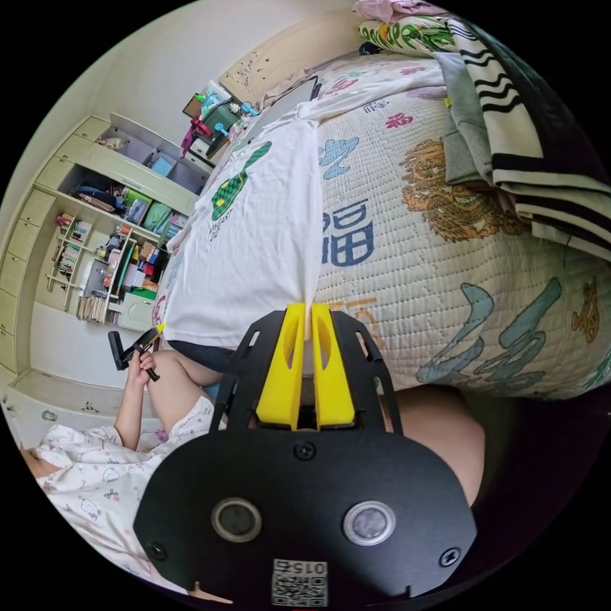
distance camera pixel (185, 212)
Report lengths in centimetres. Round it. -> I'd say 505 centimetres.
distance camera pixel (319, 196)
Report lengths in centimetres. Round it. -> I'd say 59 centimetres.
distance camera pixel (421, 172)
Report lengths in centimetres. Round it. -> I'd say 39 centimetres.
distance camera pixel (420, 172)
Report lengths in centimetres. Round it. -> I'd say 39 centimetres.
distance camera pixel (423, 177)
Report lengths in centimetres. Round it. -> I'd say 39 centimetres.
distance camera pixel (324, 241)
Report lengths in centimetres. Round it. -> I'd say 54 centimetres.
